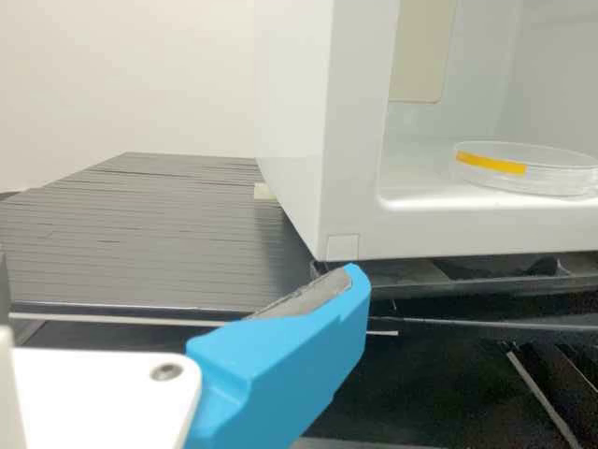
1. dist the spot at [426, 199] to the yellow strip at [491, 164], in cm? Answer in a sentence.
Measured in 3D, the distance from the spot at [426, 199] to the yellow strip at [491, 164] is 5.9 centimeters.
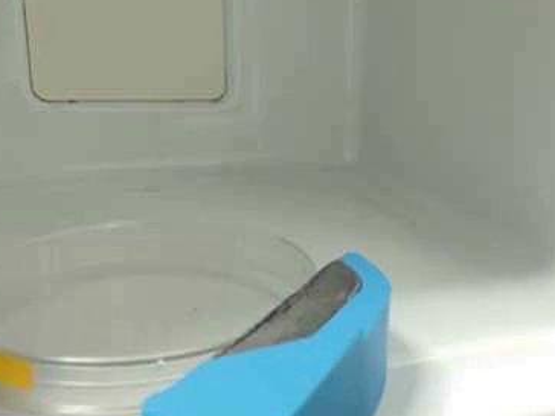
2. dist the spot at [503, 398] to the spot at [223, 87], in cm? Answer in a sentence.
Measured in 3D, the distance from the spot at [503, 398] to the spot at [223, 87] is 21.8 centimeters.
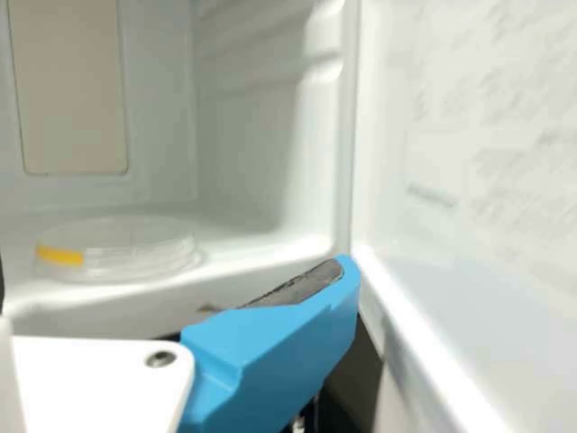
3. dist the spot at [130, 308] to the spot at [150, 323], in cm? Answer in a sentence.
Measured in 3D, the distance from the spot at [130, 308] to the spot at [150, 323] is 1.4 centimeters.
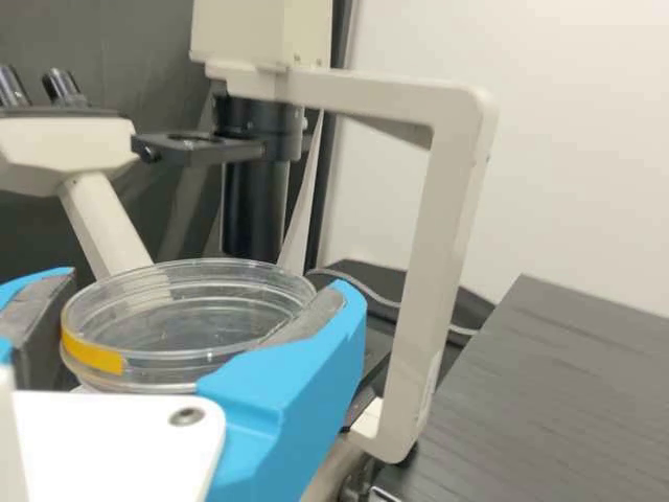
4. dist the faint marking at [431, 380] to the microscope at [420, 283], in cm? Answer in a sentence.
Measured in 3D, the distance from the faint marking at [431, 380] to the microscope at [420, 283] is 6.5 centimeters.
